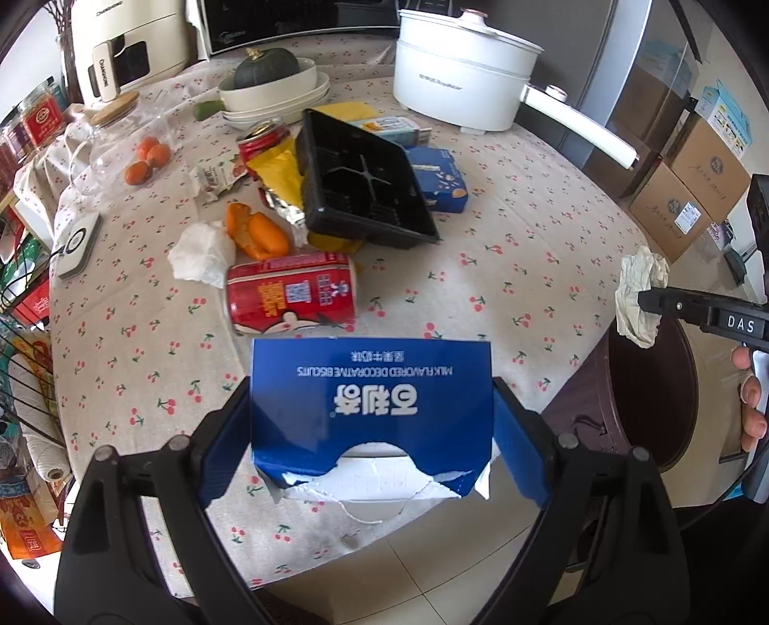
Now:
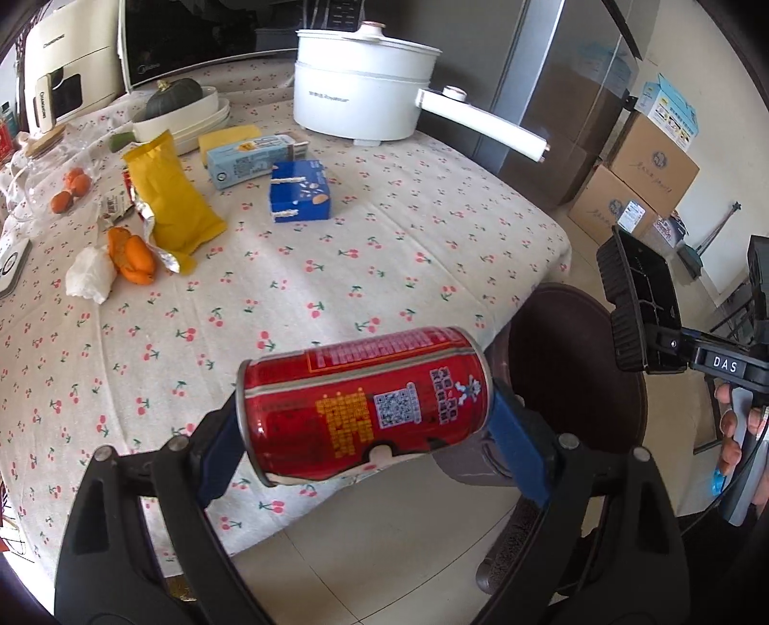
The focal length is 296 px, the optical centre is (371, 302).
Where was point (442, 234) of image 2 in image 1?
[561, 235]
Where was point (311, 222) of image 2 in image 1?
[453, 214]
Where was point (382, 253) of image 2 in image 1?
[521, 251]
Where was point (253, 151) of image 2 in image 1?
[381, 132]
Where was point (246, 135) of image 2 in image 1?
[361, 113]
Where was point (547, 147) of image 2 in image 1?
[636, 157]
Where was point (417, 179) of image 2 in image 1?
[528, 175]
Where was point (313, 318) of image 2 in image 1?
[476, 312]
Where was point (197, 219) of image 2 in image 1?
hidden
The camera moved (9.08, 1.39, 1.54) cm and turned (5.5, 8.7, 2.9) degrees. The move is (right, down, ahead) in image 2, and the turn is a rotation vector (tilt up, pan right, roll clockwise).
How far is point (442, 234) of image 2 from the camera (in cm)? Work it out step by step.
Match in image 1: (561, 235)
Lens distortion: too large to triangulate
Depth by eye: about 29.4 cm
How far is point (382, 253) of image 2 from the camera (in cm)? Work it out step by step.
Match in image 1: (521, 251)
Lens distortion: too large to triangulate
Depth by eye: about 26.3 cm
